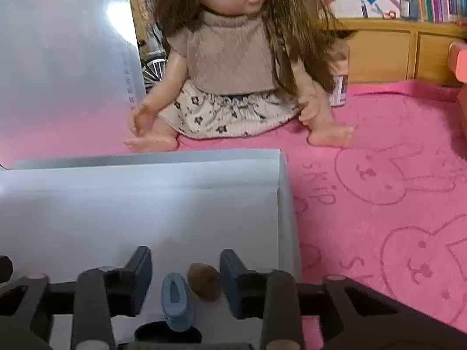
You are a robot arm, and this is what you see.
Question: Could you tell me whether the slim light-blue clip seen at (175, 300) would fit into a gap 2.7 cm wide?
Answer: Yes.

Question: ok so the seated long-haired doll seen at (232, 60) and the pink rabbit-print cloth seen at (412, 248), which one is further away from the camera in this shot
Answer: It's the seated long-haired doll.

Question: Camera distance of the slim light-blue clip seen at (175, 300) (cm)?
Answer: Approximately 17 cm.

